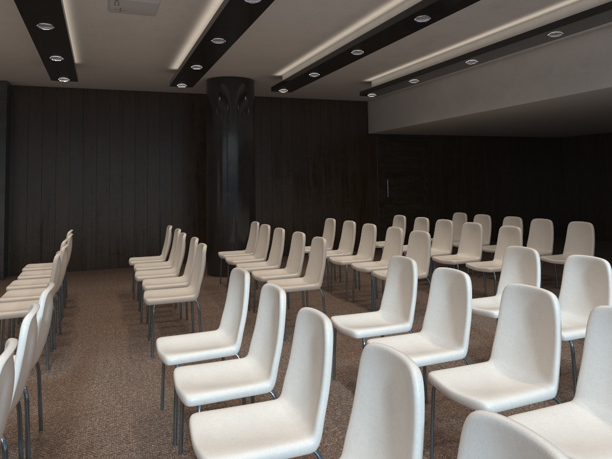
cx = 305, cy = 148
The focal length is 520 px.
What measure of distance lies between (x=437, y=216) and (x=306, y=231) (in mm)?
3124

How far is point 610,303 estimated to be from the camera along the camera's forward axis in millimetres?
3491

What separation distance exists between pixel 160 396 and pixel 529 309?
249 cm

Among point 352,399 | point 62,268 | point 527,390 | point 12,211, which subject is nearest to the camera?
point 527,390

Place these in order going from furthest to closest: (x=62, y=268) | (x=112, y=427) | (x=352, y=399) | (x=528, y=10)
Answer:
(x=528, y=10), (x=62, y=268), (x=352, y=399), (x=112, y=427)

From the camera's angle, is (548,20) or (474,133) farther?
(474,133)

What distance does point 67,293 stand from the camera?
682 centimetres

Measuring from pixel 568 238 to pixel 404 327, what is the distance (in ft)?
13.7

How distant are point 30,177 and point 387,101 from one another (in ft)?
21.7

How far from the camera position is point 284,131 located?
10.5 meters

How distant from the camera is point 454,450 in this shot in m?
2.82

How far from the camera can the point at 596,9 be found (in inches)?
186

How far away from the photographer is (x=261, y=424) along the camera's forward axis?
218cm

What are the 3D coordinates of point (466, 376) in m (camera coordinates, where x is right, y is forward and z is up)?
(0.81, 2.65, -1.15)

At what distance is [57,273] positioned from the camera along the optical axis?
4.35 m

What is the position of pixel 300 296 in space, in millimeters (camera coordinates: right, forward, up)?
(-72, 6664, -1885)

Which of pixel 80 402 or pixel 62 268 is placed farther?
pixel 62 268

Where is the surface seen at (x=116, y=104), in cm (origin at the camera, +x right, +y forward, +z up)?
(-338, 934, 79)

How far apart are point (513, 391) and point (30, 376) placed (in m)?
3.52

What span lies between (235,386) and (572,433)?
4.82 ft

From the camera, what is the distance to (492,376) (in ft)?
8.72

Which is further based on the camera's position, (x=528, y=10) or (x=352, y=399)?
(x=528, y=10)

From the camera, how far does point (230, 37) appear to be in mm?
5294
